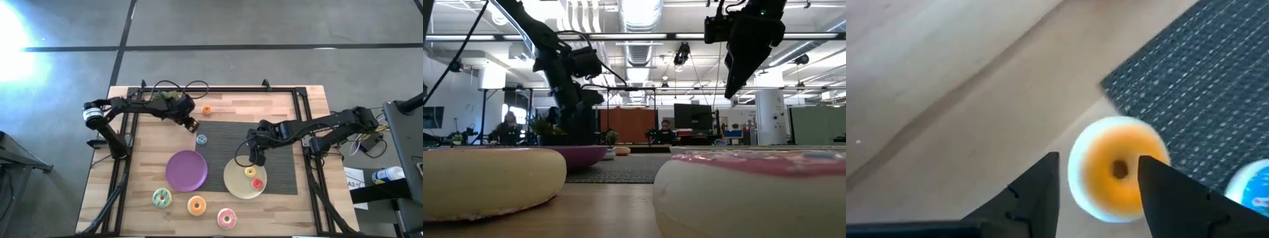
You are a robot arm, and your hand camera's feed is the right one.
what is distance of the small orange donut located at (1118, 174) to the camera
I need it in millimeters. Tell me briefly. 132 millimetres.
Find the distance between the spot at pixel (1062, 46) and the camera. I need it in millimeters. Tell me briefly. I'd estimate 147 millimetres.
What's the depth to the spot at pixel (1105, 125) (millimeters)? Tell me briefly. It's about 133 millimetres away.
depth of the spot at pixel (1048, 55)
I need it in millimeters. Tell me briefly. Depth: 146 millimetres.
